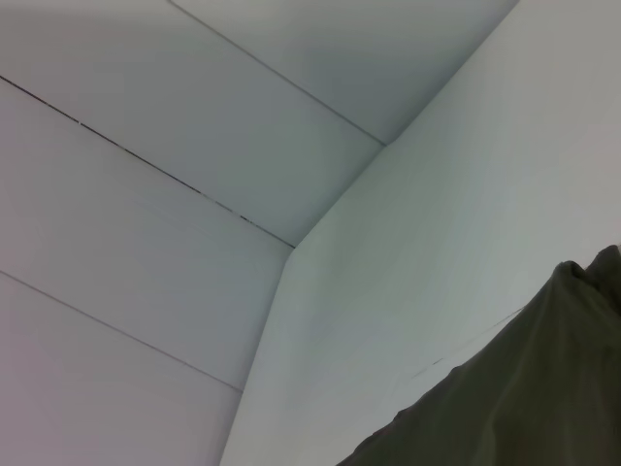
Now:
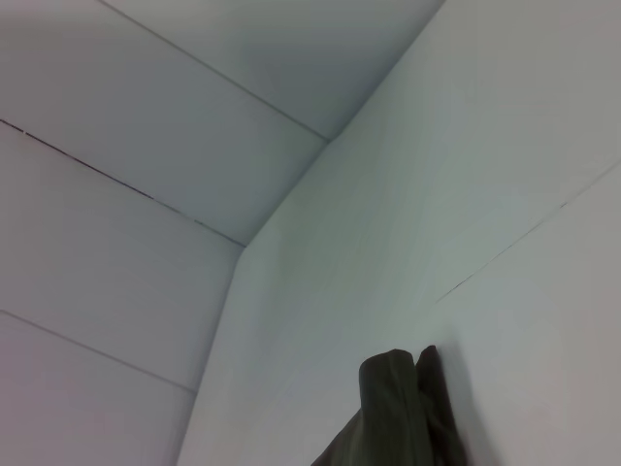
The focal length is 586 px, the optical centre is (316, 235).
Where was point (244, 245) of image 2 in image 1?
[293, 246]
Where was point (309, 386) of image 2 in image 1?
[363, 398]
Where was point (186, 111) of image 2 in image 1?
[243, 109]
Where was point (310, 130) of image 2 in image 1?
[367, 132]
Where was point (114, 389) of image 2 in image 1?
[161, 384]
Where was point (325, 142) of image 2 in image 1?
[381, 146]
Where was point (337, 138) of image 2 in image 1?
[394, 141]
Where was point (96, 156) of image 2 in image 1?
[153, 151]
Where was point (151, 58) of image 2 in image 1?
[212, 56]
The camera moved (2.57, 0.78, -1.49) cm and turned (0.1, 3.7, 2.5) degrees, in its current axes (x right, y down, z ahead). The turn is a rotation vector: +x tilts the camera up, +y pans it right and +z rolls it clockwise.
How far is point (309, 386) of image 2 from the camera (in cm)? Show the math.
Same point in image 1: (363, 398)
Lens distortion: small
With the camera's turn undone = (363, 398) rotated by (-0.1, -3.7, -2.5) degrees = (332, 397)
Parallax in x = 332 - 309 = 23 px
Pixels from centre = 332 - 316 = 16 px
Depth = (focal length × move right - pixels from centre × move ahead) / parallax = (586 × 2.57 - 16 × (-1.49)) / 23 = (1506.02 - (-23.84)) / 23 = 1529.86 / 23 = 66.5 cm
